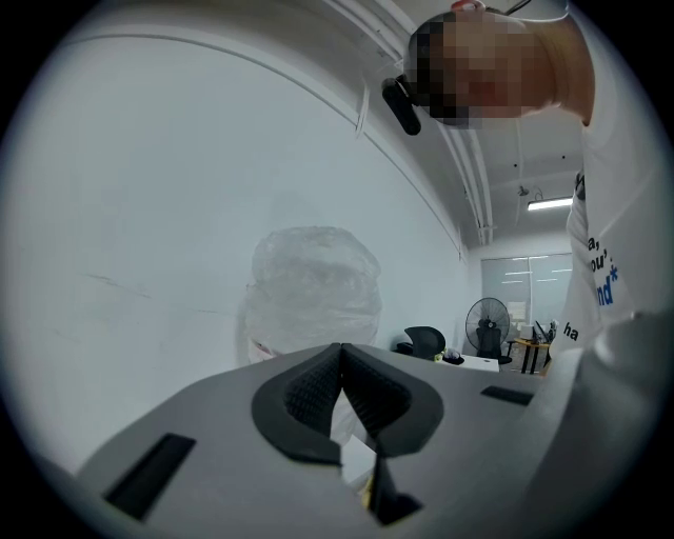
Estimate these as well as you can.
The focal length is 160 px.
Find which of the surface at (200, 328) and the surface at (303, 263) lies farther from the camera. The surface at (200, 328).
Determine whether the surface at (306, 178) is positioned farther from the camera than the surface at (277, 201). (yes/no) Yes.
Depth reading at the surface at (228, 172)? 328 mm.
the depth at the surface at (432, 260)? 1190 mm.
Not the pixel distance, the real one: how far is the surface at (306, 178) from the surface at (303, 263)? 413 mm.
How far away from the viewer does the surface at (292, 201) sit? 446 mm.
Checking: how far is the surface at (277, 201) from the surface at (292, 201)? 46 mm.
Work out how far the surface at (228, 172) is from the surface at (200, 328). 388 mm.
